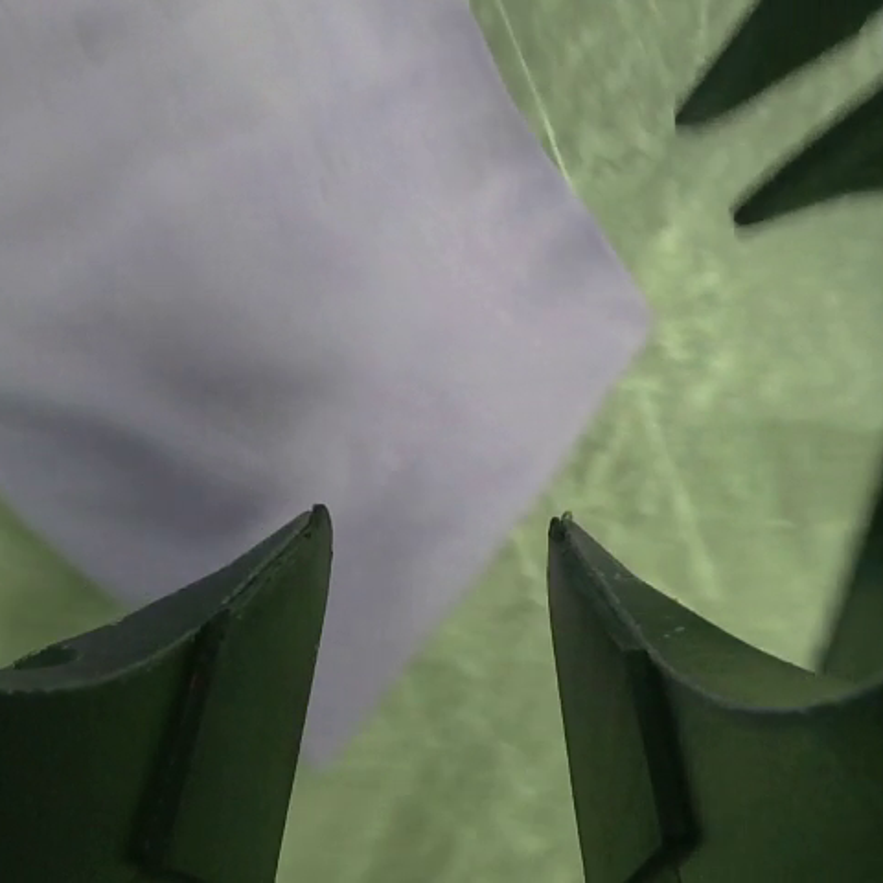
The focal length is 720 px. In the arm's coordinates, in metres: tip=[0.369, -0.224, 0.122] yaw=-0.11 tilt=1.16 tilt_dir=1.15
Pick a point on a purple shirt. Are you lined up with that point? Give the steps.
Purple shirt: pixel (251, 276)
Going straight down, the gripper lands at: (262, 547)
Gap right in the image ≈ -0.012 m
Gap up in the image ≈ 0.089 m
Image right, in the arm's axes = (cos(yaw), sin(yaw)) = (cos(-0.11), sin(-0.11)) = (0.994, -0.110)
Image up, in the arm's axes = (-sin(yaw), cos(yaw)) = (0.110, 0.994)
Move = gap right · image right + gap up · image up = -0.012 · (0.994, -0.110) + 0.089 · (0.110, 0.994) = (-0.002, 0.090) m
Goal = tip + move = (0.369, -0.224) + (-0.002, 0.090) = (0.367, -0.134) m
Distance to move = √((-0.002)² + 0.090²) = 0.090 m
Lined up (within 0.02 m)? 0.090 ≥ 0.02, so no
